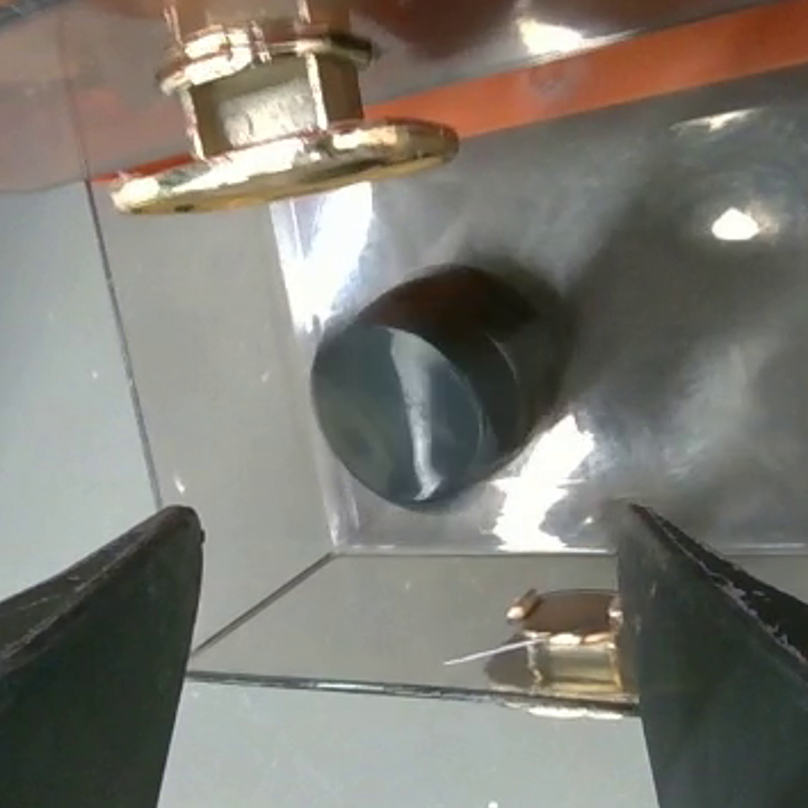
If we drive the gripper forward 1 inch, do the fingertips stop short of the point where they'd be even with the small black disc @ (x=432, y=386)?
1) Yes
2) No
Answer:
2)
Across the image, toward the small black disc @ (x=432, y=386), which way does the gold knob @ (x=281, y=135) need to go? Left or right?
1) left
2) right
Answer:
2)
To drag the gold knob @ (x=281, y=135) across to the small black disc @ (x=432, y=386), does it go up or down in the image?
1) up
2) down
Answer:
2)
